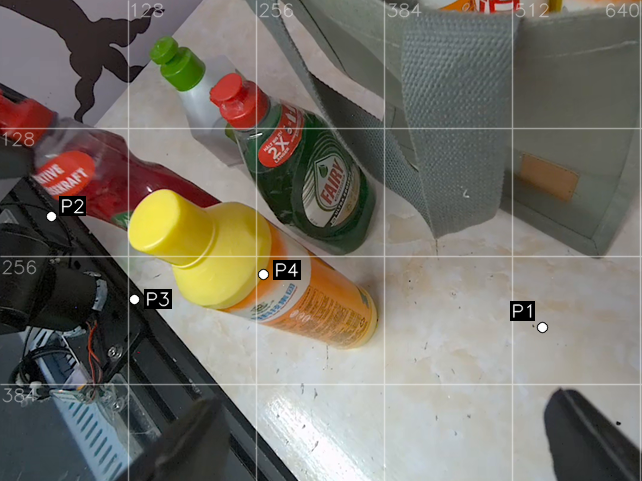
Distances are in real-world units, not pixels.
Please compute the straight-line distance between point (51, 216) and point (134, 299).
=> 233 mm
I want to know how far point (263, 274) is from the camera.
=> 222 mm
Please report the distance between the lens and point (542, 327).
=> 313 mm
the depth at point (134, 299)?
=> 529 mm
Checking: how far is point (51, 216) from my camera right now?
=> 656 mm
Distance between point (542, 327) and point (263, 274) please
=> 235 mm
